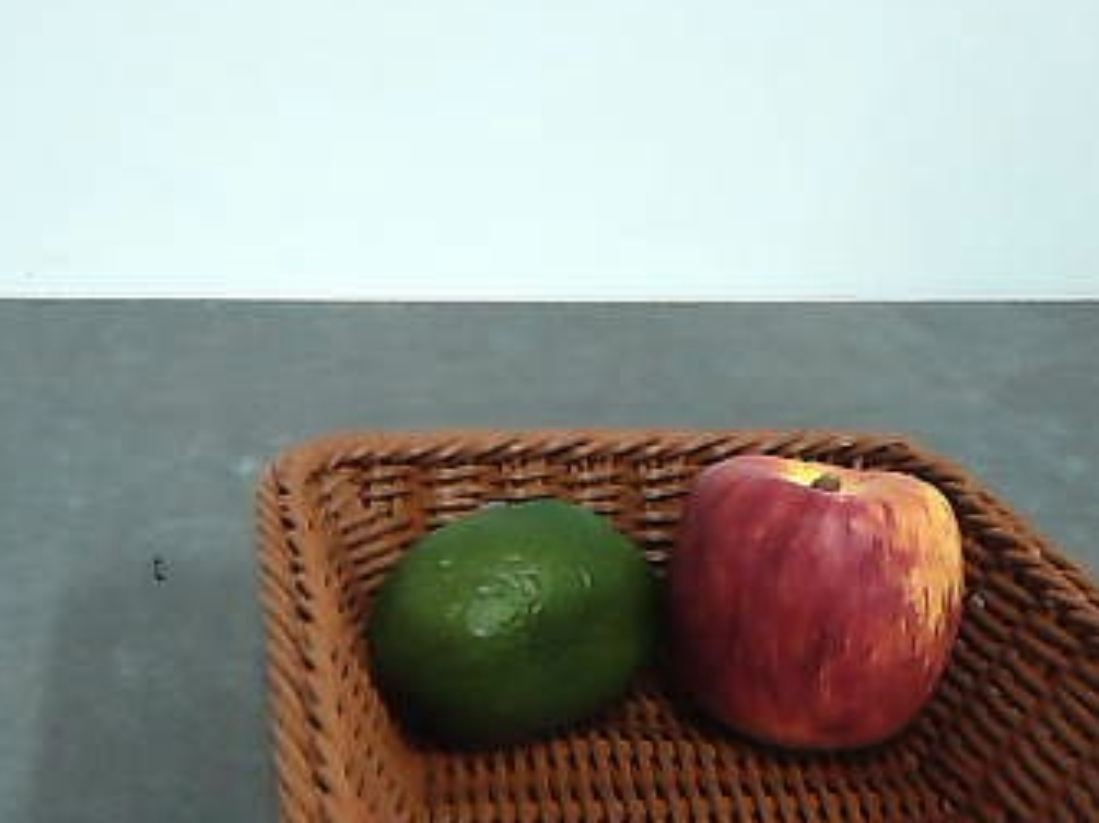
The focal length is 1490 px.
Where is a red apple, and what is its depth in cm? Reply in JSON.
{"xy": [818, 578], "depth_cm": 34.4}
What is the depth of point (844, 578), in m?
0.34
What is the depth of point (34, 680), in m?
0.42
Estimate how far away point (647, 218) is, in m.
0.74
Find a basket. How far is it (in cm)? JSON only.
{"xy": [1074, 739], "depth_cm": 33.5}
